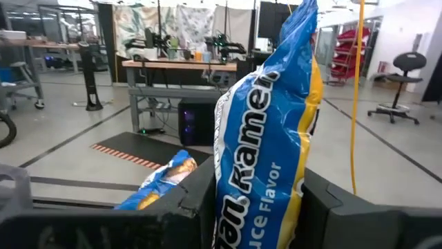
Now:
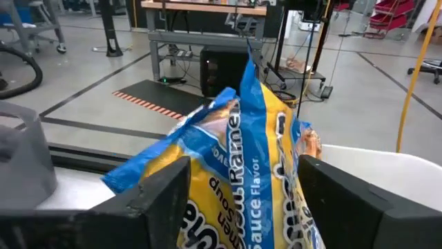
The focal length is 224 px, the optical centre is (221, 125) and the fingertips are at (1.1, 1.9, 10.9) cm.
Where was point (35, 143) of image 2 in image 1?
[23, 197]
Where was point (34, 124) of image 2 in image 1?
[23, 181]
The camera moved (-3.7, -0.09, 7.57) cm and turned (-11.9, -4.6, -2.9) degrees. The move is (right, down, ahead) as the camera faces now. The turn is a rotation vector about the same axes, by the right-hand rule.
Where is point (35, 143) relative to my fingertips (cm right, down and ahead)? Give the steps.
Match in image 1: (23, 197)
Lens distortion: small, but the point shifts too little to triangulate reliably
Depth by eye ≈ 19.0 cm
Right of the camera ≈ -16.0 cm
Down from the camera ≈ 1.5 cm
Offset = (right, down, depth) − fingertips = (-16.0, 1.5, 19.0) − (1.1, 1.9, 10.9) = (-17.1, -0.4, 8.1) cm
Between the fingers? no
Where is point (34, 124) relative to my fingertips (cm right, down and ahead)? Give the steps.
Match in image 1: (23, 181)
Lens distortion: small
With the camera's turn undone = (23, 181) rotated by (11.9, 4.6, 2.9) degrees = (56, 123)
Disparity in x = 56 − 34 = 22 px
Pixels from centre = 56 − 221 = -165 px
Depth = (focal length × move right − pixels from centre × move ahead) / disparity = (224 × (-3.7) − (-165) × 7.57) / 22 = (-828.8 − (-1249.05)) / 22 = 420.25 / 22 = 19.1 cm
Right of the camera ≈ -16.2 cm
Down from the camera ≈ -0.2 cm
Offset = (right, down, depth) − fingertips = (-16.2, -0.2, 19.1) − (1.1, 1.9, 10.9) = (-17.3, -2.1, 8.2) cm
Between the fingers? no
